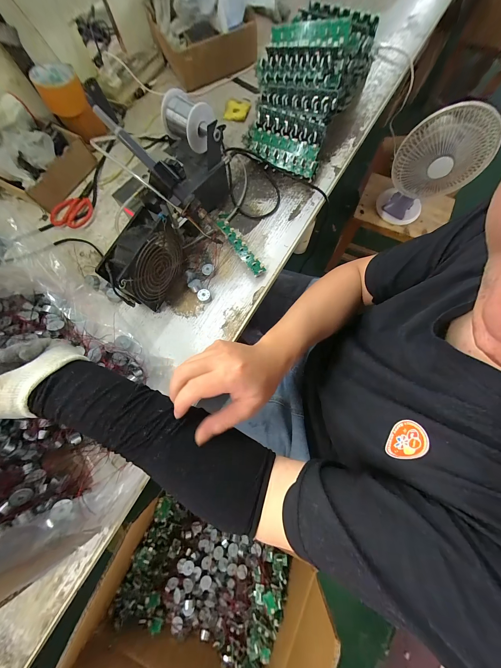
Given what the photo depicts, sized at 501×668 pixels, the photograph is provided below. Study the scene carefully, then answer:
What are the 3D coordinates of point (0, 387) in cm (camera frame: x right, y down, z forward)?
(-23.6, 5.1, 21.4)

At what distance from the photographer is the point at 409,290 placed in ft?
0.963

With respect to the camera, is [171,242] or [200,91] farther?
[200,91]

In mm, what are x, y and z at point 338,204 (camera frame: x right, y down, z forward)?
(457, -670, 1171)

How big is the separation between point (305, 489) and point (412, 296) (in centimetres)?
25.7

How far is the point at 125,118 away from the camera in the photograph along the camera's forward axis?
0.533m

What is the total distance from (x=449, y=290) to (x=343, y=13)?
1.722ft

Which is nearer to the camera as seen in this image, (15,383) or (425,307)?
(15,383)

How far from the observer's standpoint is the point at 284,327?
1.032 feet

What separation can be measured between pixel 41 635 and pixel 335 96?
916mm

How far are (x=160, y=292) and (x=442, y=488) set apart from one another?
0.411 meters

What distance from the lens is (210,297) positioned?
0.412 m

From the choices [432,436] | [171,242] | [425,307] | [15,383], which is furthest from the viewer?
[171,242]

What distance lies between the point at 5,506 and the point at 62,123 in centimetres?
70.7

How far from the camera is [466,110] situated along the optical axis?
19.89 inches

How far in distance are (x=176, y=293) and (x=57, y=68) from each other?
1.684 ft

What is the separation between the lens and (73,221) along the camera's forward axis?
18.25 inches

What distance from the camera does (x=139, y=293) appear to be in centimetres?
34.6

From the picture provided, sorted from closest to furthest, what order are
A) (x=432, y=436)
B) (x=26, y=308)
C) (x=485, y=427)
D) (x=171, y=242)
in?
(x=485, y=427)
(x=432, y=436)
(x=171, y=242)
(x=26, y=308)

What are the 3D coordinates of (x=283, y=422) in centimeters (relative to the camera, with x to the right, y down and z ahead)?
(6.3, 17.0, 43.7)

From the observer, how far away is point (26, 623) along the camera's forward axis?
0.297 m

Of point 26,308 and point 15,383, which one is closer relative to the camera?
point 15,383

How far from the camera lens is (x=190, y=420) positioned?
24.1cm
